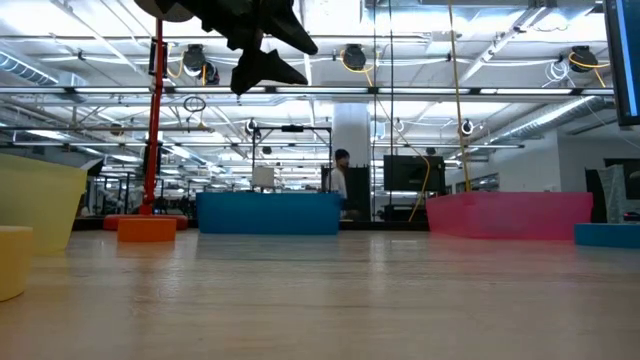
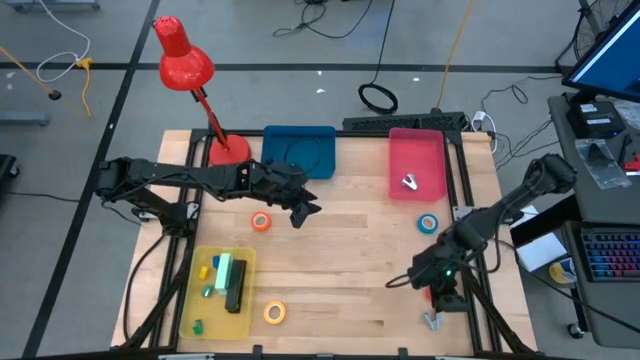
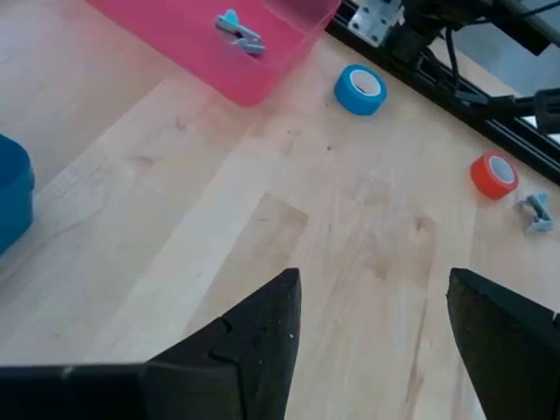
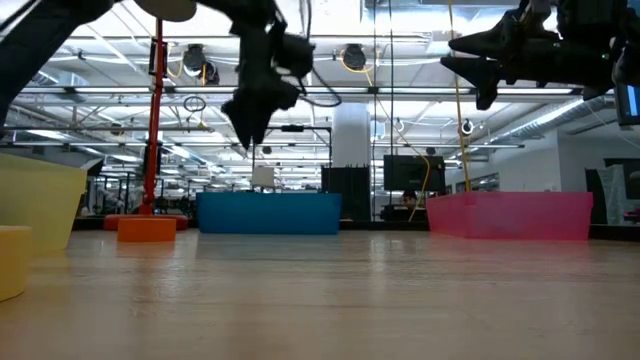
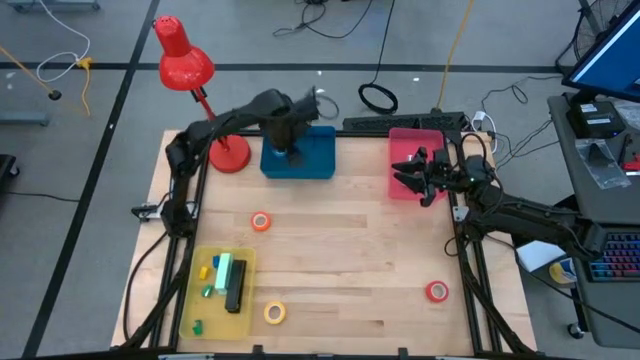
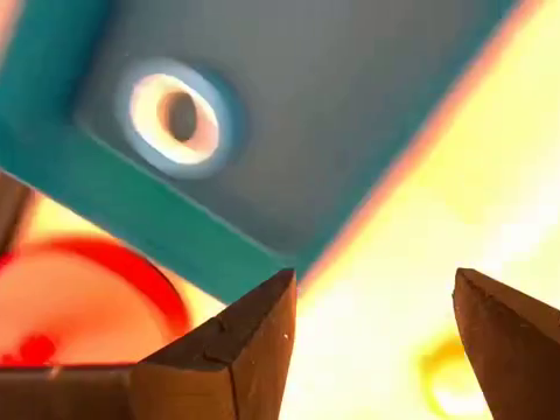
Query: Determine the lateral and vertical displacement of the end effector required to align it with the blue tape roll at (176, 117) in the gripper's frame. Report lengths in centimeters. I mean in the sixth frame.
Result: 10.4 cm to the left; 3.3 cm up
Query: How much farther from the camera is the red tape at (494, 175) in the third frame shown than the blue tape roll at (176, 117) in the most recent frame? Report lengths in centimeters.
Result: 26.2 cm
